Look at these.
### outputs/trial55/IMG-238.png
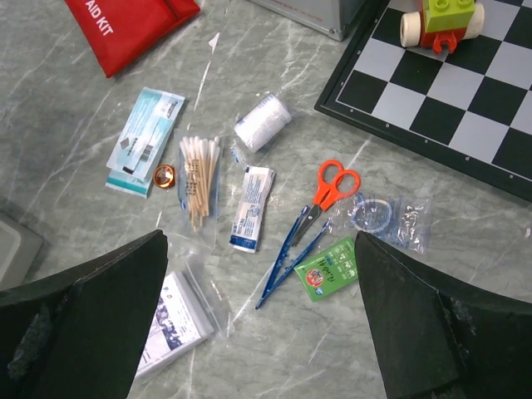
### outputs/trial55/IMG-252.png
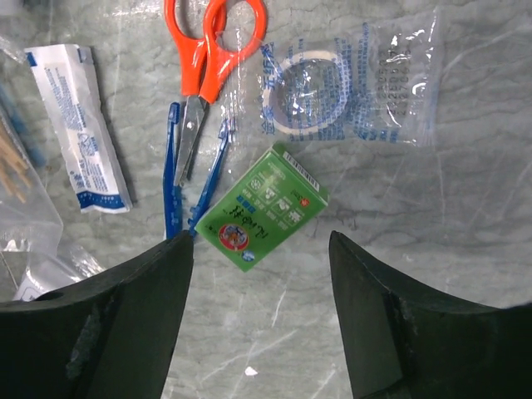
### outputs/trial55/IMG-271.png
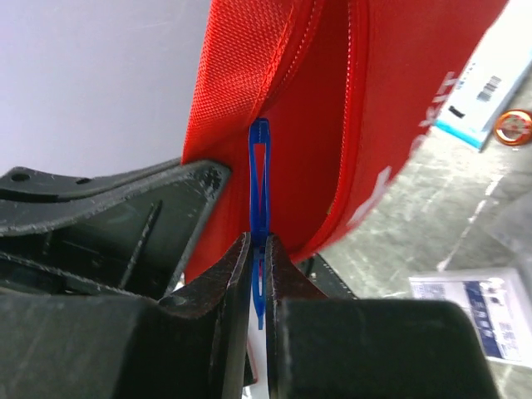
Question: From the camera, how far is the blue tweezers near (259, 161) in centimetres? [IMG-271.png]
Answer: Roughly 13.3cm.

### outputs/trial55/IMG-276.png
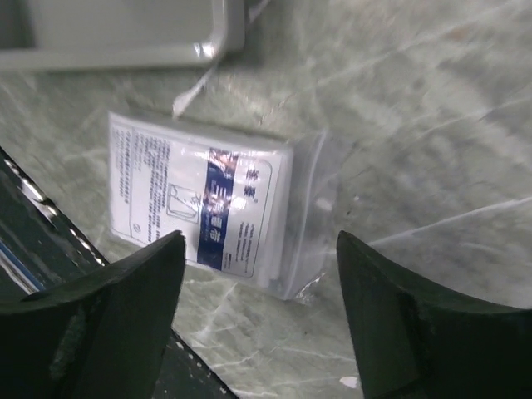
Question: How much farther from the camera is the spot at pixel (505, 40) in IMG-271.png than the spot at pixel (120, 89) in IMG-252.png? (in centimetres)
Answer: 7.5cm.

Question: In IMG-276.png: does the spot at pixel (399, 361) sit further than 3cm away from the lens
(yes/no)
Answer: Yes.

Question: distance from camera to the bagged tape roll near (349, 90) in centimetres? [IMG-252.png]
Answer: Roughly 13.2cm.

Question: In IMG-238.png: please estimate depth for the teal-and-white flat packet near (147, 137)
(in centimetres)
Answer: Roughly 36.3cm.

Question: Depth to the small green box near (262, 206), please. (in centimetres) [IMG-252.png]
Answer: Roughly 14.8cm.

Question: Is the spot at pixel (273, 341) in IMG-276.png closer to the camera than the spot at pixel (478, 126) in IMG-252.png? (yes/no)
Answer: No.

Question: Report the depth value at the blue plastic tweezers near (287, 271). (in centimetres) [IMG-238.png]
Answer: Roughly 30.6cm.

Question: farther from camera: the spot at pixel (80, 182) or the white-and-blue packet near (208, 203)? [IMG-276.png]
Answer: The spot at pixel (80, 182).

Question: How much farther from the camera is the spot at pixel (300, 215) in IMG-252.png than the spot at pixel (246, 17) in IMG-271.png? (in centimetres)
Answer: 5.4cm.

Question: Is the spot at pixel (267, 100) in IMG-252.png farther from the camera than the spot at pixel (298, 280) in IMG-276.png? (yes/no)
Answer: No.

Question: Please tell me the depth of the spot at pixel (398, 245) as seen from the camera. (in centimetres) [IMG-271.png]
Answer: Roughly 34.2cm.

